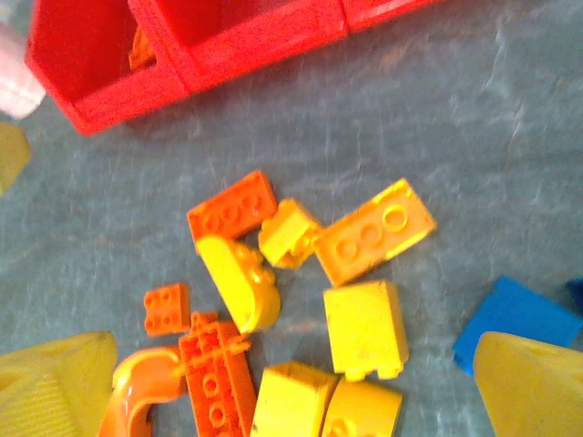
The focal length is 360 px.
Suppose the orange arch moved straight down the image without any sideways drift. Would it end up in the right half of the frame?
No.
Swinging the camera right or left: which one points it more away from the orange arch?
Right.
